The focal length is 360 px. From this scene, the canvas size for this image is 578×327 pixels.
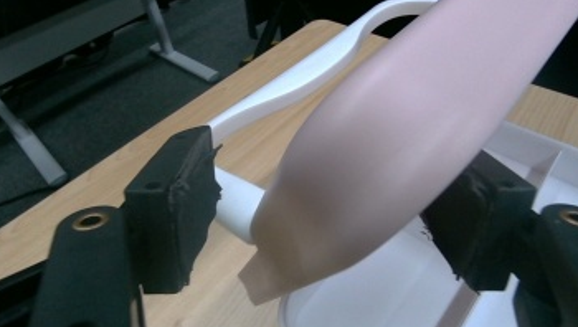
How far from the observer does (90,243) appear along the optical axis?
0.218 ft

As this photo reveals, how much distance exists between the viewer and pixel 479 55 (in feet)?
0.234

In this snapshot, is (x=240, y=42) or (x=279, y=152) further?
(x=240, y=42)

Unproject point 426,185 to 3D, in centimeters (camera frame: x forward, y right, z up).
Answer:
(6.9, 2.7, -0.4)

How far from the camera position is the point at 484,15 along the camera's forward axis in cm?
7.4

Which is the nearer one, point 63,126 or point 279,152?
point 279,152

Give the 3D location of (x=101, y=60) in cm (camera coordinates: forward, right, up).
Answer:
(188.2, -99.8, 55.0)

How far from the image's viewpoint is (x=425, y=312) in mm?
201

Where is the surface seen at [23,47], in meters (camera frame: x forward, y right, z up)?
(1.329, -1.001, 0.440)

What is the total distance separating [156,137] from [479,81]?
18.24 inches

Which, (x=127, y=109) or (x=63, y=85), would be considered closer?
(x=127, y=109)

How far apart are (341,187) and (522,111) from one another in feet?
1.590

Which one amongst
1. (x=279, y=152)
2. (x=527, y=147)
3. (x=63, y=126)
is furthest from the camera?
(x=63, y=126)

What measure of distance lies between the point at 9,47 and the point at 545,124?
163.9 centimetres

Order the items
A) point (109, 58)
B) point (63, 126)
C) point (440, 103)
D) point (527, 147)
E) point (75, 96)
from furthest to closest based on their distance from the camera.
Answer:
1. point (109, 58)
2. point (75, 96)
3. point (63, 126)
4. point (527, 147)
5. point (440, 103)

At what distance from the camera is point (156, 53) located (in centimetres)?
182.8

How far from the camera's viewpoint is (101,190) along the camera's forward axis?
1.391 ft

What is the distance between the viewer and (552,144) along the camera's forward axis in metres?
0.242

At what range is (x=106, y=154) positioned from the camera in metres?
1.412

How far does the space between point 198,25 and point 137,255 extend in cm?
220.2

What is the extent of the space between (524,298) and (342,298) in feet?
0.497

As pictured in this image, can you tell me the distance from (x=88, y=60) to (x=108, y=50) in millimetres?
119

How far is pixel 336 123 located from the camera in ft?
0.238
